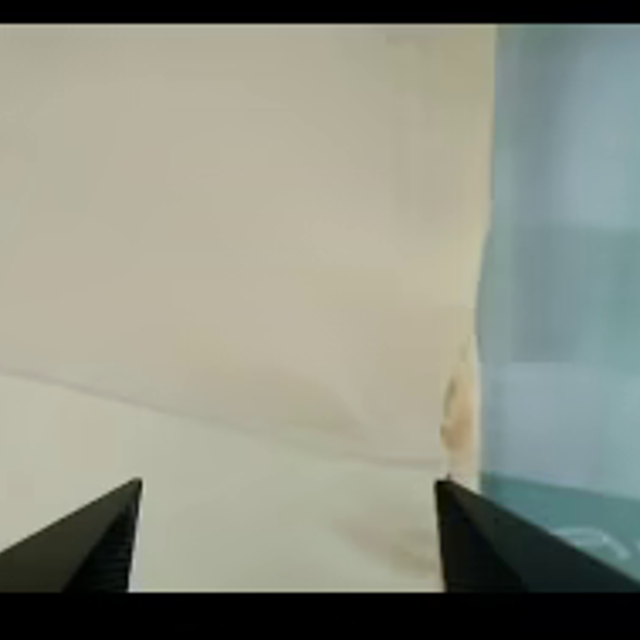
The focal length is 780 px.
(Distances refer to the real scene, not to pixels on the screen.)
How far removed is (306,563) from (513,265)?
0.16 meters

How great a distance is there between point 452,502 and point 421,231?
7.4cm

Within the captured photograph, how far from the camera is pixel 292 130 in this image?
21.5cm

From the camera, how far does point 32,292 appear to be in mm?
293

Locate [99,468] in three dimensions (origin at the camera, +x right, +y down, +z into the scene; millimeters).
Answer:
(-96, 65, 332)

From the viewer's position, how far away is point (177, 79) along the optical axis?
222 mm

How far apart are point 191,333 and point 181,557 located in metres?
0.13

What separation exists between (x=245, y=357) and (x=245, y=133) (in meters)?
0.08

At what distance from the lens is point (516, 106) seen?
0.19 m

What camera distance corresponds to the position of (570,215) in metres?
0.20

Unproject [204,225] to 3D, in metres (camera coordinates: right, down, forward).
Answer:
(-0.036, -0.030, 0.242)

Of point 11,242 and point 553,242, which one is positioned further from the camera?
point 11,242

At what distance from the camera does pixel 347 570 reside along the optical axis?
0.30m

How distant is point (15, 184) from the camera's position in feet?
0.88

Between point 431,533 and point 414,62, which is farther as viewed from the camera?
point 431,533

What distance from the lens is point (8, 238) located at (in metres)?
0.28

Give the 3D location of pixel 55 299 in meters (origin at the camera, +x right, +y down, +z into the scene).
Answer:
(-0.100, -0.008, 0.289)

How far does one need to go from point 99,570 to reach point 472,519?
0.263 ft

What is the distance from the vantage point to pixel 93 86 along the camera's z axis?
236 mm

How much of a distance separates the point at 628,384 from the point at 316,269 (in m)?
0.09
